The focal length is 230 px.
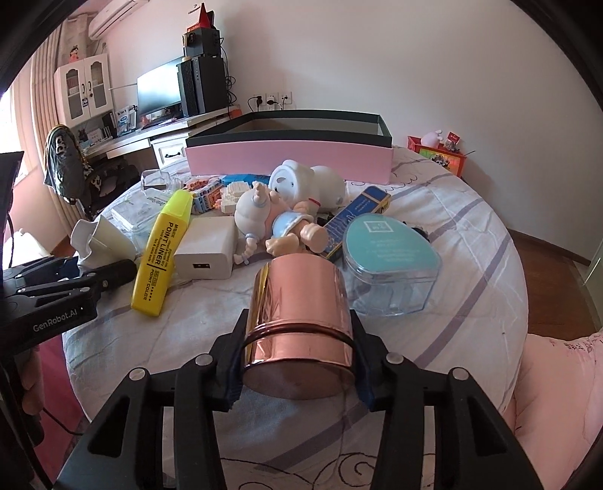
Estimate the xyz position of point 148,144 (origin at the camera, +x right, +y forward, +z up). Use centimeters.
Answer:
(-84.4, 100.3, 64.7)

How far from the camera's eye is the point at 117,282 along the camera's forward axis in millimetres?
129

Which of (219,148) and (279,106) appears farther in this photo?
(279,106)

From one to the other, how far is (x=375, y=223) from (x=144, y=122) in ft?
7.126

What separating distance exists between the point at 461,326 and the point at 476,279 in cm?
5.0

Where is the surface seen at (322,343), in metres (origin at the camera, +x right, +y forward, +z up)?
(0.008, 0.075, -0.029)

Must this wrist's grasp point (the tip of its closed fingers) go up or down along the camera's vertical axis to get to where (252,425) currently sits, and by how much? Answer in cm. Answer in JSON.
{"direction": "down", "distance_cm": 3.6}

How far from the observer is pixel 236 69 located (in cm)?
108.9

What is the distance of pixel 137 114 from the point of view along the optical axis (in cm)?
138.1

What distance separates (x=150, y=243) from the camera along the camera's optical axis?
138mm

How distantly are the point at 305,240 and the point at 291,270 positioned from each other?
4.1 centimetres

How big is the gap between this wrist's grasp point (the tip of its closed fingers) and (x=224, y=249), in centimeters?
6.5

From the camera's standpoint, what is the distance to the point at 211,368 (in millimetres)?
70

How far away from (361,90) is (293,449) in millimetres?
1476

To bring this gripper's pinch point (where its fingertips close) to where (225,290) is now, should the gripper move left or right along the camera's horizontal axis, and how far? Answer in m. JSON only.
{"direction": "left", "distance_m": 0.046}

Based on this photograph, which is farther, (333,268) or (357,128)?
(357,128)

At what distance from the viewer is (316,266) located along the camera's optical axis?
10.2 cm

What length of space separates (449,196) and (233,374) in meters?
0.281

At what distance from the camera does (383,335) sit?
0.365ft

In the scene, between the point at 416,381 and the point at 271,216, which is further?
the point at 271,216

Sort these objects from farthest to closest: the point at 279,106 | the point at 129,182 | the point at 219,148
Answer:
the point at 129,182 > the point at 279,106 > the point at 219,148

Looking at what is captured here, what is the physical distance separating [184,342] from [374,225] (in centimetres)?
12.9

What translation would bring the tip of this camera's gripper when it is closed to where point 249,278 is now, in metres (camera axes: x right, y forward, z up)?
(-0.032, 0.019, 0.023)

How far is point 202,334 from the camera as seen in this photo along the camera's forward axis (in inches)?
4.59

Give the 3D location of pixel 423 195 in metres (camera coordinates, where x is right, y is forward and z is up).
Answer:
(0.143, 0.228, 0.071)

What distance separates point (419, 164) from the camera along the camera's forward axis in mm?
306

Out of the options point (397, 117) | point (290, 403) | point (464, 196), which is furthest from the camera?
point (397, 117)
